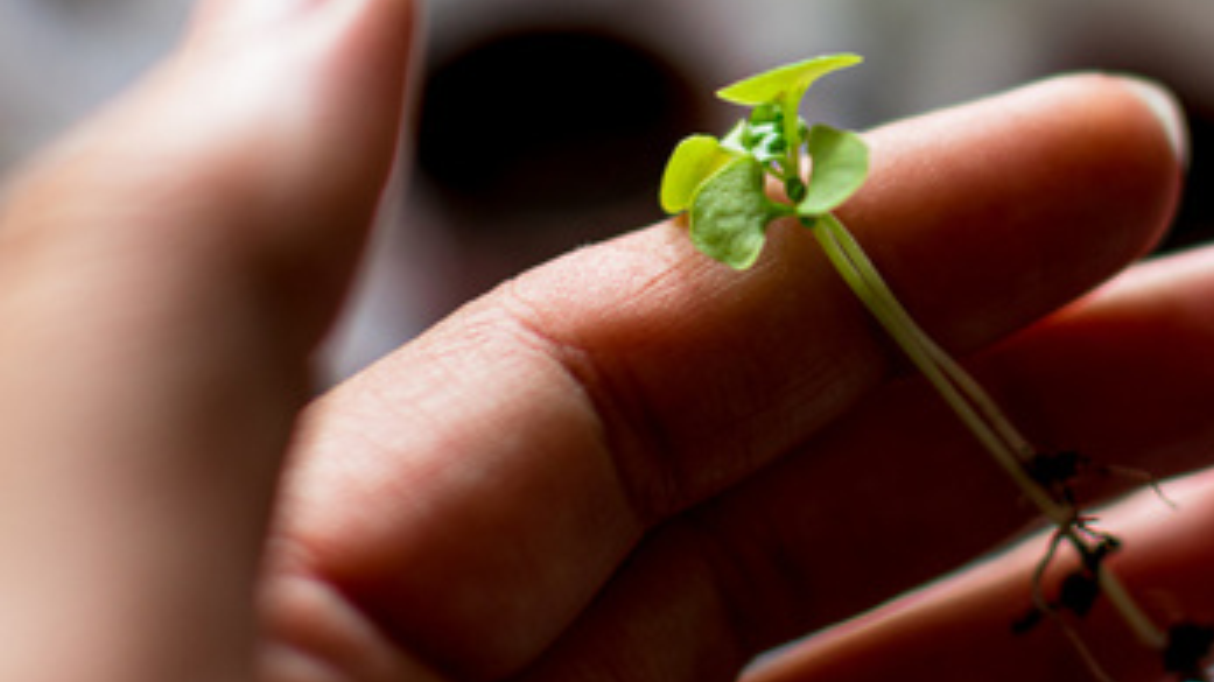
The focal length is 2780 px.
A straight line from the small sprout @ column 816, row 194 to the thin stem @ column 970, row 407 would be 1 inch long.
